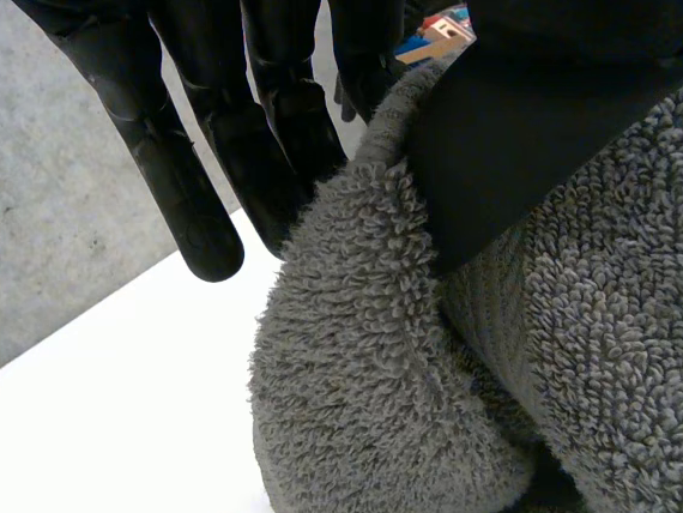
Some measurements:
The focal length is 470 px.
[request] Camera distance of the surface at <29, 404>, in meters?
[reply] The camera is 0.449 m from the surface at <29, 404>.
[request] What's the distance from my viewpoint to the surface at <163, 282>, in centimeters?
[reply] It's about 66.1 cm away.
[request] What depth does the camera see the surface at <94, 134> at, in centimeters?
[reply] About 71.1 cm from the camera.
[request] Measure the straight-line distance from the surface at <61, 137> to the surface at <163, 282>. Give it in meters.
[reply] Around 0.254 m, point to point.
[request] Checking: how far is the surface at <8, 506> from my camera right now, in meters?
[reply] 0.313 m or so.
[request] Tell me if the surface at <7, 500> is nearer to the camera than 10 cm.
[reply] No
